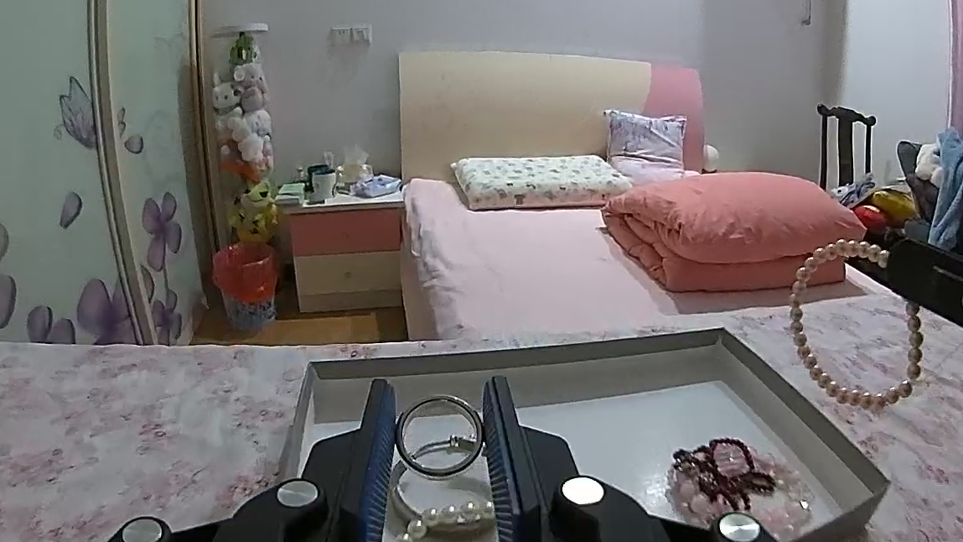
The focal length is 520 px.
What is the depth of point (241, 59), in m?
1.877
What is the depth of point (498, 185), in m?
1.873
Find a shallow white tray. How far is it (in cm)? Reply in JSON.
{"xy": [643, 398], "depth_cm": 35.2}
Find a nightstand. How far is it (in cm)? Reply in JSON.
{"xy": [345, 239], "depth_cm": 201.8}
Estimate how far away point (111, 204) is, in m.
1.324
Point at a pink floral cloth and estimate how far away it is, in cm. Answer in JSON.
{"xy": [43, 447], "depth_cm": 27.6}
